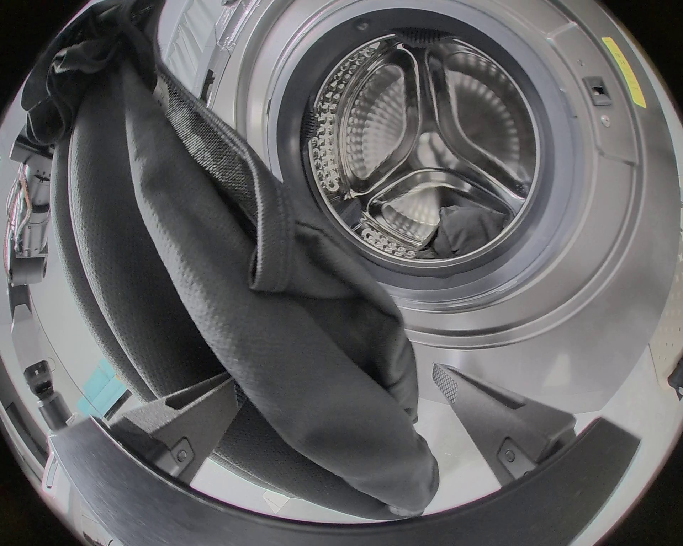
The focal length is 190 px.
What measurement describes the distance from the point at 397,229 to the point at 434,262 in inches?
10.51

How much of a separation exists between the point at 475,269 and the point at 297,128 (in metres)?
0.295

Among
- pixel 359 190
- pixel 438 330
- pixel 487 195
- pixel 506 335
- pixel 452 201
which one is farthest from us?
pixel 359 190

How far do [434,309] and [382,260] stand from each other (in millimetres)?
113

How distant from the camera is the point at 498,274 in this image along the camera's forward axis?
5.57 inches

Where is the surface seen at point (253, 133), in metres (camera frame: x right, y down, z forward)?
(-0.126, -0.199, 0.209)

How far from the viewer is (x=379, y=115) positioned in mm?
340

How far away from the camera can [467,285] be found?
6.73 inches

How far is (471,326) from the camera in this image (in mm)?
190

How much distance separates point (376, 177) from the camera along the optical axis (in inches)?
17.68

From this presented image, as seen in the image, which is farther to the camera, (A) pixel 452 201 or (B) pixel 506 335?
(A) pixel 452 201

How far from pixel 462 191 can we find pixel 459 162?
0.063 m

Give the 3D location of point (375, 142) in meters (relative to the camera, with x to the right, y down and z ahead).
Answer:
(0.083, -0.318, 0.389)

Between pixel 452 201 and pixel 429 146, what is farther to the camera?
pixel 452 201

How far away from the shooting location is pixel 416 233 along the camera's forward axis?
47.7 centimetres

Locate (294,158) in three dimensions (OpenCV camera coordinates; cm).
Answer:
(-6.6, -16.2, 23.3)

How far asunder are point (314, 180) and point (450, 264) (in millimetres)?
245

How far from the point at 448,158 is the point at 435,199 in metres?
0.104

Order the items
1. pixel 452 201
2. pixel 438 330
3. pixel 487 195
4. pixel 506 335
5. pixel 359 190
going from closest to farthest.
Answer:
1. pixel 506 335
2. pixel 438 330
3. pixel 487 195
4. pixel 452 201
5. pixel 359 190

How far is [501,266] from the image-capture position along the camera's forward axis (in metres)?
0.140

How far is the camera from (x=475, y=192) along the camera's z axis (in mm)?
324

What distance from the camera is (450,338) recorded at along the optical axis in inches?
8.43

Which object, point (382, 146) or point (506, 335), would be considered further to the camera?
point (382, 146)
